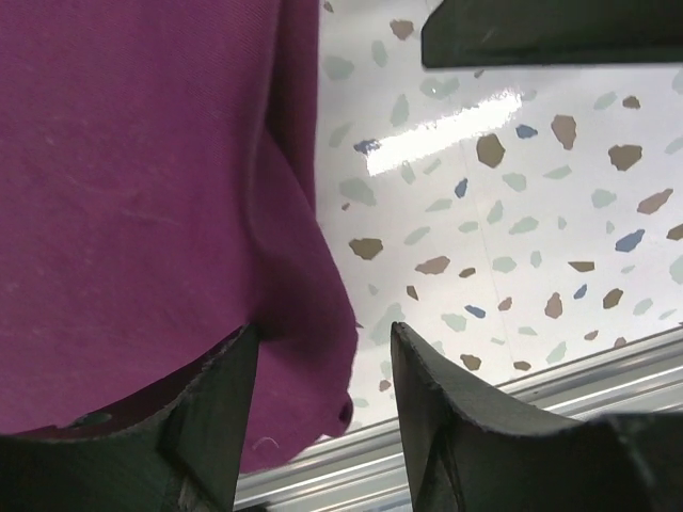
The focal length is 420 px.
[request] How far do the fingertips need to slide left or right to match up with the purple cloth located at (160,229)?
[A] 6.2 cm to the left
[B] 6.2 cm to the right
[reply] A
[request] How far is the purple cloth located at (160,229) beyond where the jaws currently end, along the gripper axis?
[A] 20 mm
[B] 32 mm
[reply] B
